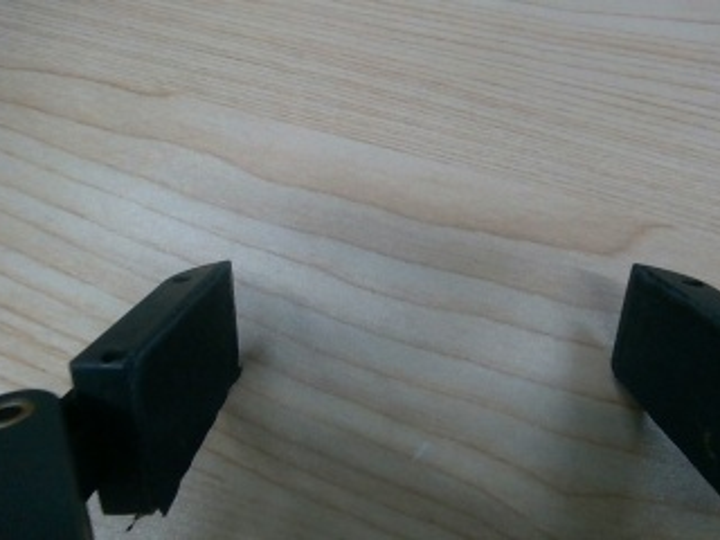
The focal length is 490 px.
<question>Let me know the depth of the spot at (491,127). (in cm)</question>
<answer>13.2cm, roughly.</answer>
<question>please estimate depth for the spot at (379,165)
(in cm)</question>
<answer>About 12.7cm from the camera.</answer>
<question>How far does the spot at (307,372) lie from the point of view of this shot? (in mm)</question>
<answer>The depth is 103mm.</answer>
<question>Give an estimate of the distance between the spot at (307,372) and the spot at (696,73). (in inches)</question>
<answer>I'd say 5.5in.</answer>
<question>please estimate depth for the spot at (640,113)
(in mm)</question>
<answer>Its depth is about 132mm.</answer>
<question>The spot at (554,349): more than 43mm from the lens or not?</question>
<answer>Yes.</answer>
